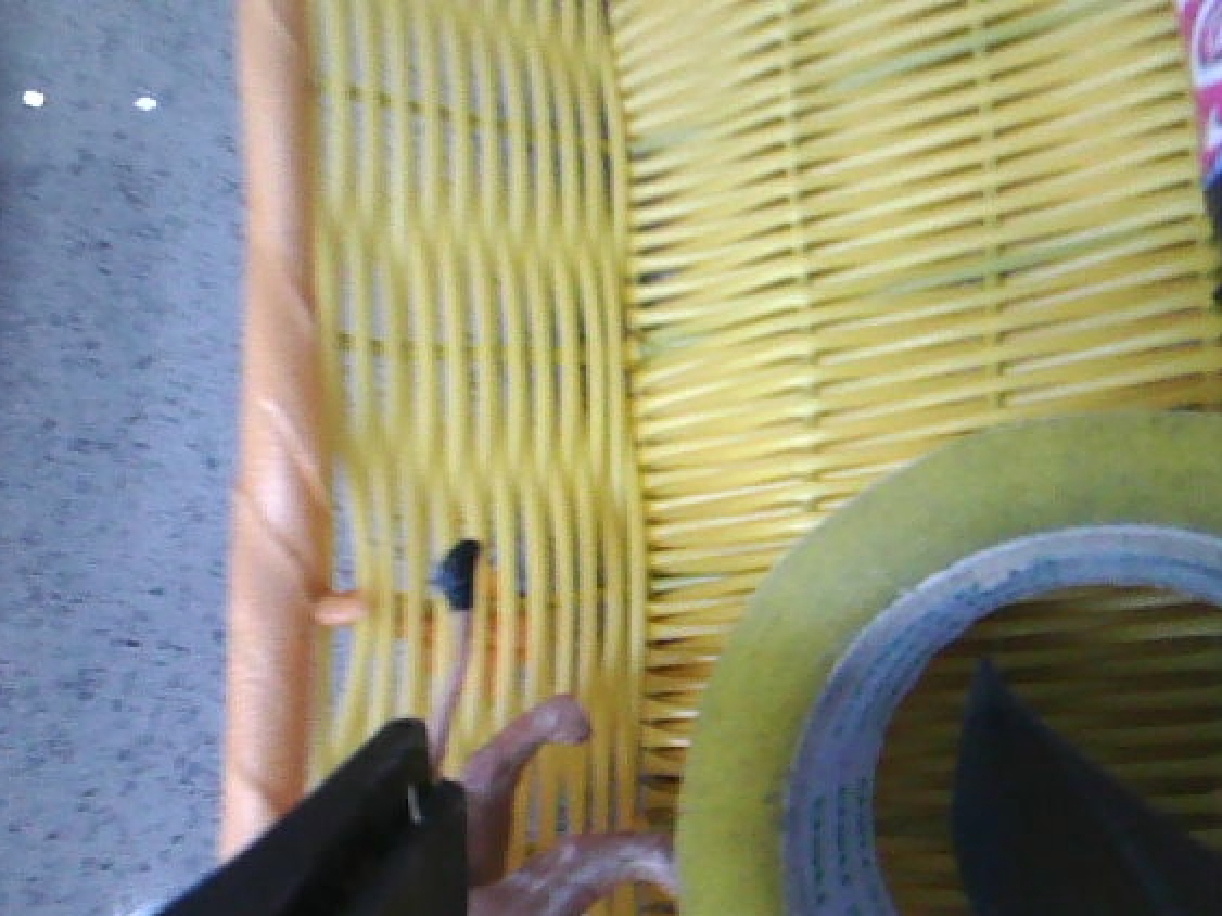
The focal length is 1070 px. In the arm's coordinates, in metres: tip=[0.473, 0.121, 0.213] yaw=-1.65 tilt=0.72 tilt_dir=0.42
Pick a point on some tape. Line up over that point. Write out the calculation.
Tape: pixel (752, 717)
Spot straight below the gripper: (789, 785)
Gap right in the image ≈ -0.005 m
Gap up in the image ≈ 0.009 m
Image right, in the arm's axes = (cos(yaw), sin(yaw)) = (cos(-1.65), sin(-1.65)) = (-0.079, -0.997)
Image up, in the arm's axes = (-sin(yaw), cos(yaw)) = (0.997, -0.079)
Move = gap right · image right + gap up · image up = -0.005 · (-0.079, -0.997) + 0.009 · (0.997, -0.079) = (0.009, 0.004) m
Target = tip + move = (0.473, 0.121) + (0.009, 0.004) = (0.482, 0.125) m
Length of the move = √(0.009² + 0.004²) = 0.010 m
Lined up already (within 0.02 m)? 0.010 < 0.02, so yes
